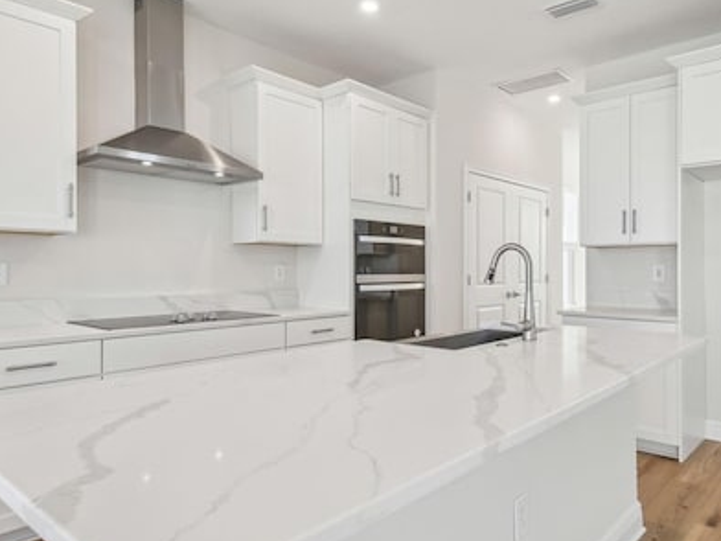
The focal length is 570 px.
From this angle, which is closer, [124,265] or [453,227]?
[124,265]

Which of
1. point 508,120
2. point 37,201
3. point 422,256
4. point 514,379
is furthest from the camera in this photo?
point 508,120

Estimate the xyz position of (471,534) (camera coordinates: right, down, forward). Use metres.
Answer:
(0.28, 0.65, 1.36)

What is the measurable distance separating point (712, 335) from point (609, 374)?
2.59m

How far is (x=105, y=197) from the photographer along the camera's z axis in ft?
10.7

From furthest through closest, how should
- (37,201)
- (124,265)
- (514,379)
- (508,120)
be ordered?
(508,120) → (124,265) → (37,201) → (514,379)

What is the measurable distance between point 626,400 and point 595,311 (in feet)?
5.00

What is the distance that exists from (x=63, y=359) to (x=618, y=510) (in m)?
2.31

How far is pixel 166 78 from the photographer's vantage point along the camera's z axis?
3384 millimetres

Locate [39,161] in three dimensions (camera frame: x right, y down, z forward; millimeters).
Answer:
(-1404, -485, 2775)

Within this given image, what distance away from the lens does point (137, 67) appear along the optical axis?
3.36 metres

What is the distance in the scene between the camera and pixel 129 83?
11.0ft

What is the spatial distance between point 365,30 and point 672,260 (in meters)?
2.51

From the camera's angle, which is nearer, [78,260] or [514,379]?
[514,379]

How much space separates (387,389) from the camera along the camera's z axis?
1.29 m

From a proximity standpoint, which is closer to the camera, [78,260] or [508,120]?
[78,260]

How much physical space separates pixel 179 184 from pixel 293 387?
2517 millimetres

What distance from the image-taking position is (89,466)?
837mm

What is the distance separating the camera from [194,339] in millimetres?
2908

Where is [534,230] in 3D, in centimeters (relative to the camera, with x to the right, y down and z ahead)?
(172, -39, 544)

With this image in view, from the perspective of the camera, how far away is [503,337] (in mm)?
2307

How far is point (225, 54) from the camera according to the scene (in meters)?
3.79

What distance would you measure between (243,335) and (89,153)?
1.13 metres
